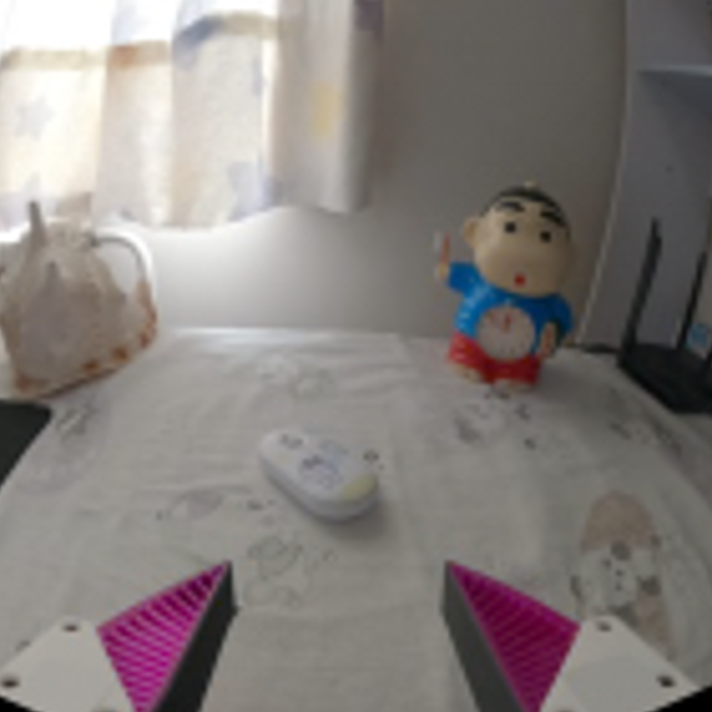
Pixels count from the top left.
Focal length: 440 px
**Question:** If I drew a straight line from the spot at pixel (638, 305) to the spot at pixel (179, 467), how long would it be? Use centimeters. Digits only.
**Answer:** 63.8

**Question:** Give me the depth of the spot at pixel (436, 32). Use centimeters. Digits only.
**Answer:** 58.8

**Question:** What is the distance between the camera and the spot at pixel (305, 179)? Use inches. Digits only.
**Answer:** 26.5

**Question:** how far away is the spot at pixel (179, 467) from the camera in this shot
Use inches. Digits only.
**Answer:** 12.6

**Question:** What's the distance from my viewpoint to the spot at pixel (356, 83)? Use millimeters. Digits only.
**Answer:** 544

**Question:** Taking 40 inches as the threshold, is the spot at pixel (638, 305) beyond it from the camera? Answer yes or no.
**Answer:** No.

